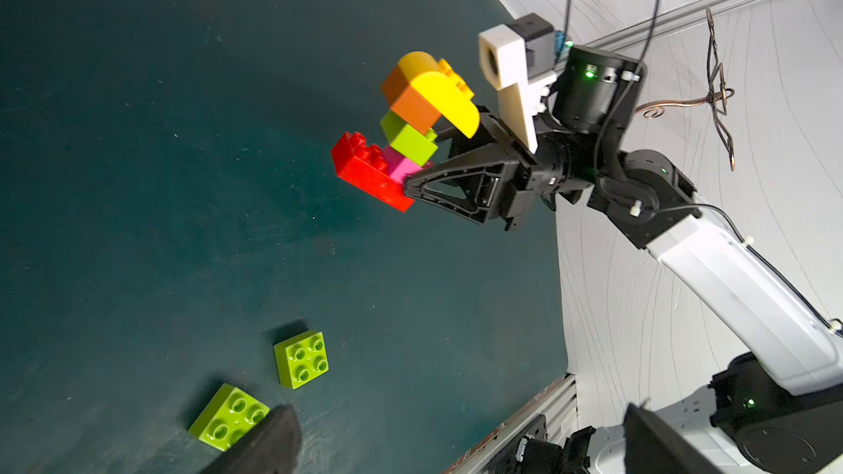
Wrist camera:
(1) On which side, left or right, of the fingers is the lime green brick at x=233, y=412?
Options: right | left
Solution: left
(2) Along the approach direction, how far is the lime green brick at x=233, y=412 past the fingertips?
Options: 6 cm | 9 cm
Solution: 9 cm
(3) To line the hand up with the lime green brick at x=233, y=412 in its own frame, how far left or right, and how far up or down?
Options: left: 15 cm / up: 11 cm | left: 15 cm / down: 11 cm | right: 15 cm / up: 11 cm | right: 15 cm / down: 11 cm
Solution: left: 15 cm / down: 11 cm
